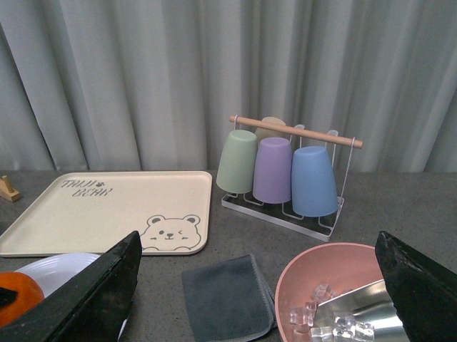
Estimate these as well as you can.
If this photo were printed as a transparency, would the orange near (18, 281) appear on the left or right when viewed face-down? right
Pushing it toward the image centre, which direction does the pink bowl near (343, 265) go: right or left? left
